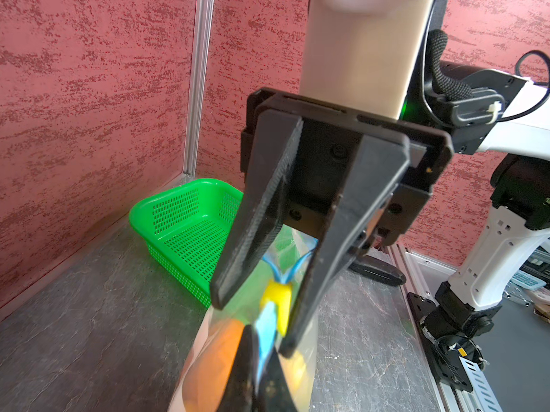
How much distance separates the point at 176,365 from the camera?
343mm

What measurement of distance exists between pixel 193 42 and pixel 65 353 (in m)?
0.700

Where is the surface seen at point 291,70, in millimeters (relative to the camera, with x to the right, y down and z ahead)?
(42, -350, 641)

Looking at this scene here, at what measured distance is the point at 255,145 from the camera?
10.5 centimetres

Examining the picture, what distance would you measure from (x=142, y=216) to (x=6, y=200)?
0.190 meters

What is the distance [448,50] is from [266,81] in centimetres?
43.8

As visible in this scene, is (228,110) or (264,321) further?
(228,110)

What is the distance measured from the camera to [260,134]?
0.108 metres

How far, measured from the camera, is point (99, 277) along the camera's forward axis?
0.406 m

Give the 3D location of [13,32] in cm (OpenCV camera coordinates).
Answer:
(-30.4, -18.9, 24.2)

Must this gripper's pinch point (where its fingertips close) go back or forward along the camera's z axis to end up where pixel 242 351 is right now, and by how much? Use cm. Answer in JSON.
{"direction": "back", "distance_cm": 2.0}

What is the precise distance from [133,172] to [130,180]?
0.065 ft

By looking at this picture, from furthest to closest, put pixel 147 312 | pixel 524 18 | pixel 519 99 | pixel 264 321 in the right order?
1. pixel 524 18
2. pixel 147 312
3. pixel 519 99
4. pixel 264 321

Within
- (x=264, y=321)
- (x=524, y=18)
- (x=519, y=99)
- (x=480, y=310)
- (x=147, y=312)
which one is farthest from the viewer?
(x=524, y=18)

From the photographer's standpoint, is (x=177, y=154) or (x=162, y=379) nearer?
(x=162, y=379)

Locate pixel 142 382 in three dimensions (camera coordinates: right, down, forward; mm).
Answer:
(-189, 235, 314)

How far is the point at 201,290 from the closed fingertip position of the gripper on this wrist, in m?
0.295

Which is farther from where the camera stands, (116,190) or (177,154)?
(177,154)

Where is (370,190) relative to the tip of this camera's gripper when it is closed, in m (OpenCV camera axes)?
(0.045, -0.056, 0.000)

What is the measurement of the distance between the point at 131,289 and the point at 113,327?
0.227 ft

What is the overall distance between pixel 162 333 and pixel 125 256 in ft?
0.589

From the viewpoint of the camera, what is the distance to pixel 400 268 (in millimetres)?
722

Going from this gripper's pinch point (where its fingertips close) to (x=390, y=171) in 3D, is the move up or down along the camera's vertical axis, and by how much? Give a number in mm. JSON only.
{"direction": "up", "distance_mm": 63}

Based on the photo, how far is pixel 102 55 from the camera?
0.359 metres

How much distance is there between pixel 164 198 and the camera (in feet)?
1.621

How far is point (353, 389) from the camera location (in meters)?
0.409

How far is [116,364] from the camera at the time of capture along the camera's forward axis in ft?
1.046
